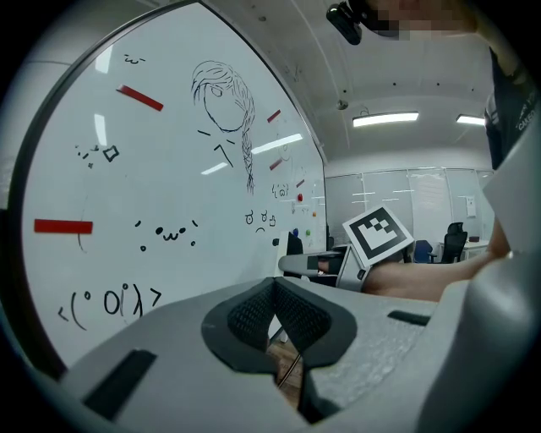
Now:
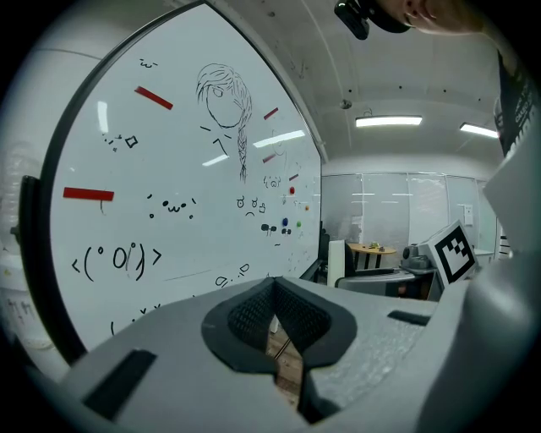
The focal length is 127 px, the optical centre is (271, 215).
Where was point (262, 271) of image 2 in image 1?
hidden
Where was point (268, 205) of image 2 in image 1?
[278, 217]
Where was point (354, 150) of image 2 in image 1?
[353, 150]
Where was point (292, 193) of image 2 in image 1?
[300, 200]
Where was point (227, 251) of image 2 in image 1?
[238, 276]
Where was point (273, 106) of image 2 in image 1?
[275, 108]
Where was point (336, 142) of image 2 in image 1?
[334, 143]
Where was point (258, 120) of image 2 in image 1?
[261, 123]
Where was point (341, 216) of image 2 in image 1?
[345, 218]
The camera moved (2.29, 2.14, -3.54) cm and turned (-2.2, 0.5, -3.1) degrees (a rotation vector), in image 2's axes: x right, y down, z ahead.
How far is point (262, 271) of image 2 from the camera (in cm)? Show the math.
Match in image 1: hidden, so can't triangulate
Estimated depth: about 34.4 cm
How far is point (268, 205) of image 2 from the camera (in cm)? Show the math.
Match in image 1: (278, 217)
Lens distortion: small
Corrected for the turn = (278, 217) rotated by (2.2, -0.5, 3.1) degrees = (277, 212)
Parallax in x = 277 - 268 = 9 px, too small to triangulate
Estimated depth: about 36.1 cm
